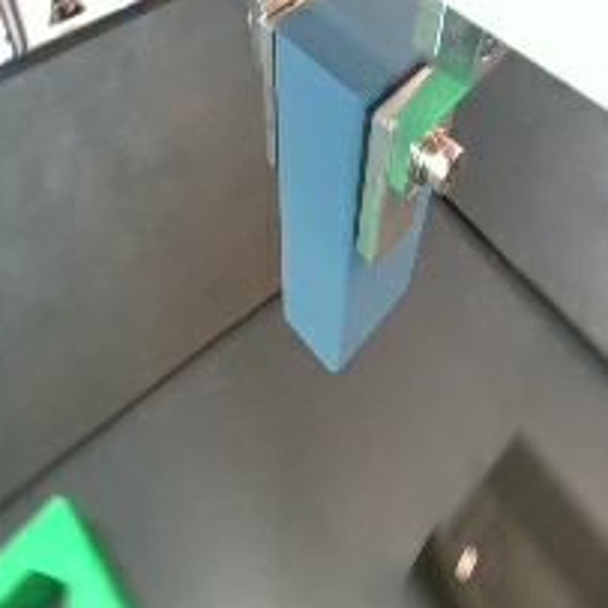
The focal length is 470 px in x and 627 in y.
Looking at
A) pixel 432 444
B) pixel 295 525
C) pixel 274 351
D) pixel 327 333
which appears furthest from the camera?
pixel 274 351

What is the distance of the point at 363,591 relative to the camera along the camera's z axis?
1.089ft

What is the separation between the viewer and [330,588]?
0.333 meters

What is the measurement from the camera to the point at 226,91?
0.401 m

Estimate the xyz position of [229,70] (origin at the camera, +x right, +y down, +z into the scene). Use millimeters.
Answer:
(-65, -152, 400)

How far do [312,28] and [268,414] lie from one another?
0.982ft

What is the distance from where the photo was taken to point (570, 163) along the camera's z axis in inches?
16.58

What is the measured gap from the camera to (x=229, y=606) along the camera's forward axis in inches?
12.95

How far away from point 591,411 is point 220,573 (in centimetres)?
31.3

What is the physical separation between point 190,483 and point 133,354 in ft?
0.302

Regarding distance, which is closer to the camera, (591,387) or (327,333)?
(327,333)

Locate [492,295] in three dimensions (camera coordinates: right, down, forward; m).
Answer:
(0.179, -0.006, 0.443)

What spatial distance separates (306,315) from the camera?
7.30 inches

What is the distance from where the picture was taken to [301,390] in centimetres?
40.2

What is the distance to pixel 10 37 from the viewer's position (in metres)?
0.456

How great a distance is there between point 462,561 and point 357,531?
0.074 m

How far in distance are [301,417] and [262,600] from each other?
0.107 meters

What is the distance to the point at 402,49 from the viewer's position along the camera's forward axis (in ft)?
0.392

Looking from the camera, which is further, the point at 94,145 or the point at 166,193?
the point at 166,193

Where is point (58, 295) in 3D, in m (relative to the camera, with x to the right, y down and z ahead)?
(-0.188, -0.005, 0.358)

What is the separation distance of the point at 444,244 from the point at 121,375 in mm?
317

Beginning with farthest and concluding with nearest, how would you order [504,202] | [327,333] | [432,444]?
1. [504,202]
2. [432,444]
3. [327,333]

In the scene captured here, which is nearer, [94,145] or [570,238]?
[94,145]
